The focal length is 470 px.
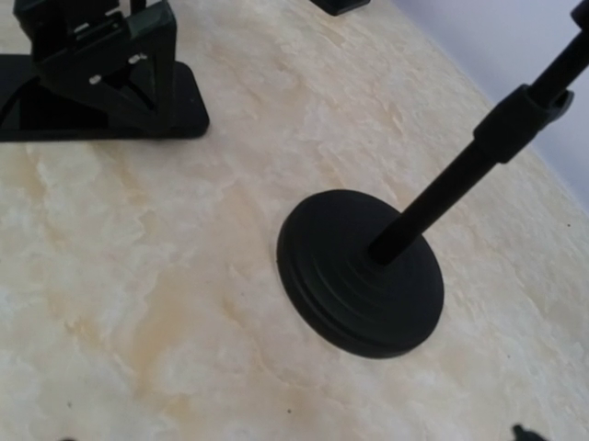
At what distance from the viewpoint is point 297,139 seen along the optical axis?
34.0cm

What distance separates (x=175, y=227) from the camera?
0.251 meters

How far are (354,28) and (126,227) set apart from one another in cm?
37.8

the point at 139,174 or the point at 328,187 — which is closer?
the point at 139,174

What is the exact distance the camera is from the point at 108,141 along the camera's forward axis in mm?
264

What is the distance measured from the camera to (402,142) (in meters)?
0.400

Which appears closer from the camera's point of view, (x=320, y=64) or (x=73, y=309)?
(x=73, y=309)

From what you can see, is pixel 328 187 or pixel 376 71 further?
pixel 376 71

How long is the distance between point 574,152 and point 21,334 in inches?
23.01

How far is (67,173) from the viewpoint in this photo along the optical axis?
240 mm

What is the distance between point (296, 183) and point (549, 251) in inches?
10.39

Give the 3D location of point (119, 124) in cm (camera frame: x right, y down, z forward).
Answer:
(-10.1, -5.7, 26.5)

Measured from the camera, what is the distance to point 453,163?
214 mm

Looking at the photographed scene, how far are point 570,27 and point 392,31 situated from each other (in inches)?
8.42

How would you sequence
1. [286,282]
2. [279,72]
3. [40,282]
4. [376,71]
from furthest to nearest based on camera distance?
[376,71], [279,72], [286,282], [40,282]

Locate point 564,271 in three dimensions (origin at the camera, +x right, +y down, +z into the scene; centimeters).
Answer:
(25.6, 4.7, 39.9)

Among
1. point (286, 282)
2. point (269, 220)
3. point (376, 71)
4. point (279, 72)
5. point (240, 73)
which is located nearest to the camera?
point (286, 282)

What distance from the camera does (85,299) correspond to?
0.206m

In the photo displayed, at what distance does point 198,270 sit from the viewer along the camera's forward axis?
0.241 meters

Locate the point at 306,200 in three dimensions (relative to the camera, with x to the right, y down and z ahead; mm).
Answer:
(10, -12, 290)

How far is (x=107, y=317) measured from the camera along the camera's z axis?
20.6 centimetres

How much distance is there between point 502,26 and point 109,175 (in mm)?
519

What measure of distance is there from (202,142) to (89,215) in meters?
0.093
